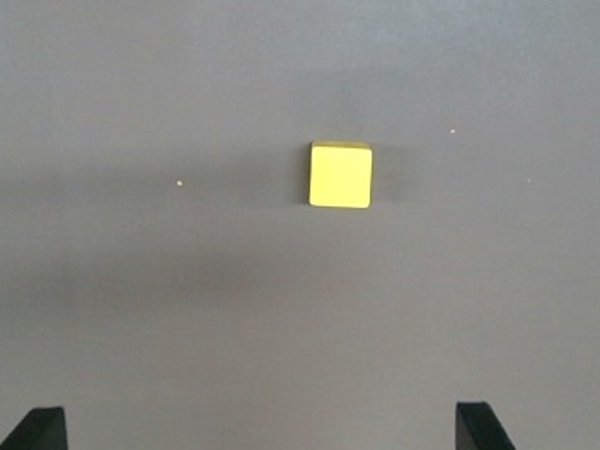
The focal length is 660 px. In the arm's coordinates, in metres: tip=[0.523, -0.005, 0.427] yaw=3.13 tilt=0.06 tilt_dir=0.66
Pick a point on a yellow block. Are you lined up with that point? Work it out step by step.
Yellow block: pixel (341, 166)
Where the gripper would land: (308, 178)
Error right in the picture ≈ 0.027 m
Error up in the picture ≈ 0.010 m
Picture right, in the arm's axes = (cos(yaw), sin(yaw)) = (cos(3.13), sin(3.13)) = (-1.000, 0.012)
Picture up, in the arm's axes = (-sin(yaw), cos(yaw)) = (-0.012, -1.000)
Move = error right · picture right + error up · picture up = 0.027 · (-1.000, 0.012) + 0.010 · (-0.012, -1.000) = (-0.027, -0.010) m
New position = tip + move = (0.523, -0.005) + (-0.027, -0.010) = (0.496, -0.015) m
Length of the move = √((-0.027)² + (-0.010)²) = 0.029 m
Lined up (within 0.02 m)? 0.029 ≥ 0.02, so no
